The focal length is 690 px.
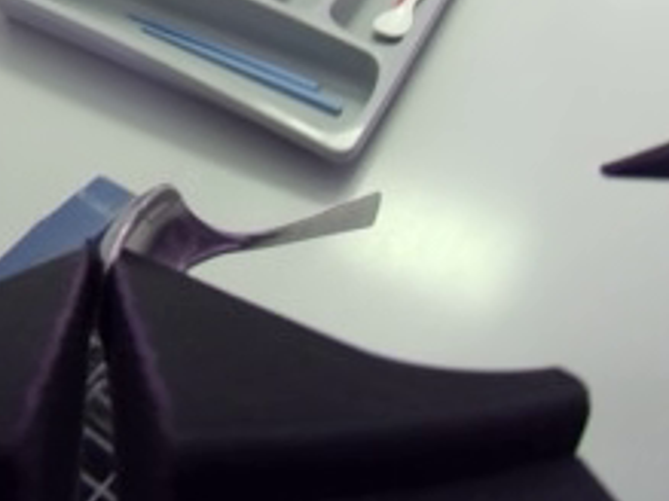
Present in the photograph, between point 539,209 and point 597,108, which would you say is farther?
point 597,108

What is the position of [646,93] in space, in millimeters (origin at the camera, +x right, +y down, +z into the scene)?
(245, -100, 486)

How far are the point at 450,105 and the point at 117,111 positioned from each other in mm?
238

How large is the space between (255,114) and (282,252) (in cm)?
8.7

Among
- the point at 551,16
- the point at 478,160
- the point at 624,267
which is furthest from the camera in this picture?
the point at 551,16

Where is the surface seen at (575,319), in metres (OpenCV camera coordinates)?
(0.147, 0.047, 0.401)

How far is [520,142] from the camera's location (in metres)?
0.463

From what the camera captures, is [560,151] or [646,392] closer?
[646,392]

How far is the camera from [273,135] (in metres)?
0.461

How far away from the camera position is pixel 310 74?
1.583 ft

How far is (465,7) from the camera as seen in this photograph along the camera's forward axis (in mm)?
526

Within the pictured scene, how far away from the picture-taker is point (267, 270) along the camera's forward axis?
414mm

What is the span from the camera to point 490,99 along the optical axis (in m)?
0.480

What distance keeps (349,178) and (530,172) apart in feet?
0.401

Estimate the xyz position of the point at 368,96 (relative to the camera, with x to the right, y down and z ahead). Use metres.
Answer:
(0.025, -0.103, 0.468)

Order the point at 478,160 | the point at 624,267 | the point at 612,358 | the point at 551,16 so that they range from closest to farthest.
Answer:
the point at 612,358 → the point at 624,267 → the point at 478,160 → the point at 551,16

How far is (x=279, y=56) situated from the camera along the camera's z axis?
0.488 m

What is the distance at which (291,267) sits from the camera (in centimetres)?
41.6

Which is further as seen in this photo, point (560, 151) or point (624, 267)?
point (560, 151)

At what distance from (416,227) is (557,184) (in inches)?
4.04

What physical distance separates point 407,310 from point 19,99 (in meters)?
0.323

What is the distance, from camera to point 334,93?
1.564ft

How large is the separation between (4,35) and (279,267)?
31.7 centimetres
